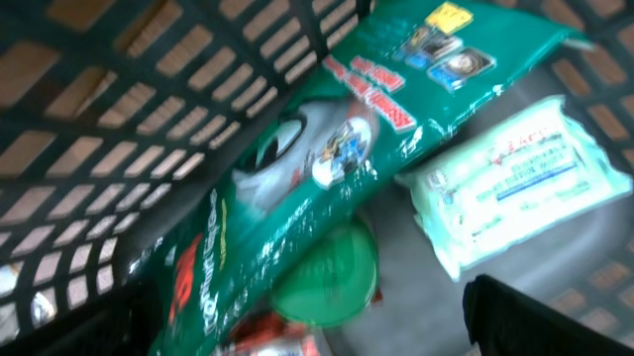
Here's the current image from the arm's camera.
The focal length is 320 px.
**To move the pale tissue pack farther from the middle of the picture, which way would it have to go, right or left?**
right

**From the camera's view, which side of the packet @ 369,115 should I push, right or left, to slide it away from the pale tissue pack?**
right

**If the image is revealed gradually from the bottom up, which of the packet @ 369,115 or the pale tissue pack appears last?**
the packet

